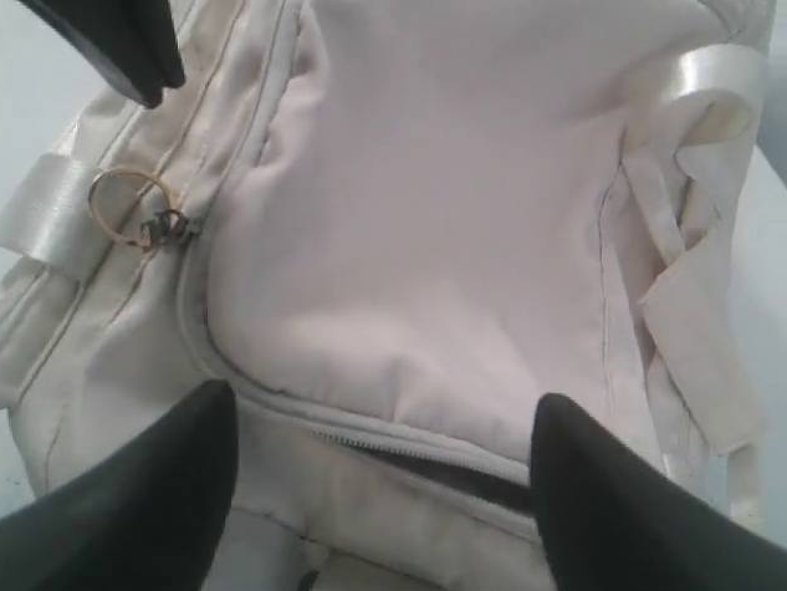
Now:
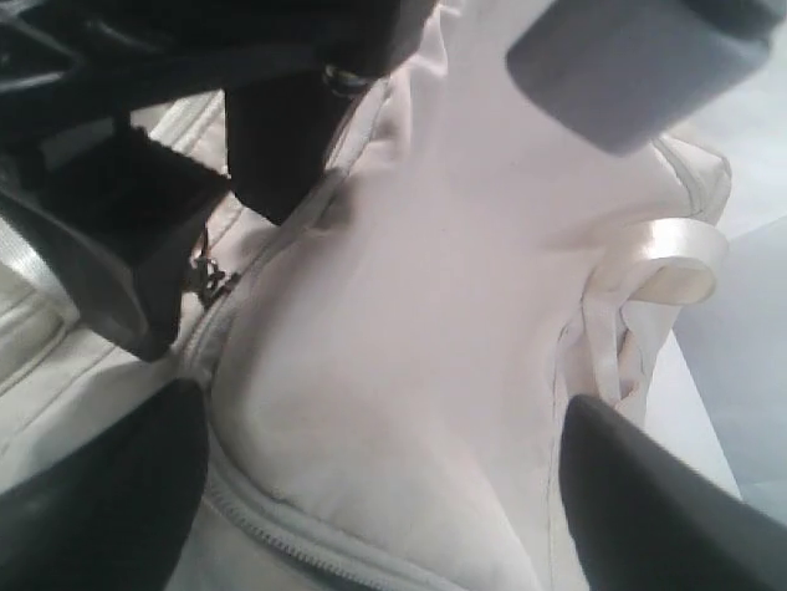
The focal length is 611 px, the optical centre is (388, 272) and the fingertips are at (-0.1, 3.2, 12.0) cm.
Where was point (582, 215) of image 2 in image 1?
[600, 74]
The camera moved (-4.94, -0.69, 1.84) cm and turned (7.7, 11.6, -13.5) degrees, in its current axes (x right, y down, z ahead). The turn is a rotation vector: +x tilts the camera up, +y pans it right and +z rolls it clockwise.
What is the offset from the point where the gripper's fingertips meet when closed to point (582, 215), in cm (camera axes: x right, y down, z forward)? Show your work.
In image 1: (600, 74)
Lens distortion: small
Corrected for the turn = (600, 74) rotated by (-7.7, -11.6, 13.5) degrees = (493, 205)
Shift in x = 493 - 582 = -89 px
Pixels from centre = 493 - 388 = 105 px
Depth = (focal length * move right - pixels from centre * move ahead) / shift = (611 * (-4.94) - 105 * 1.84) / (-89) = (-3018.34 - 193.2) / (-89) = -3211.54 / (-89) = 36.1 cm
Right of the camera = (x - centre x) * depth / focal length = (582 - 388) * 36.1 / 611 = 11.5 cm
Down from the camera = (y - centre y) * depth / focal length = (215 - 272) * 36.1 / 611 = -3.4 cm
Offset = (right, down, depth) - fingertips = (11.5, -3.4, 36.1) - (-0.1, 3.2, 12.0) = (11.6, -6.6, 24.1) cm
Would the fingertips close on that exact spot? no
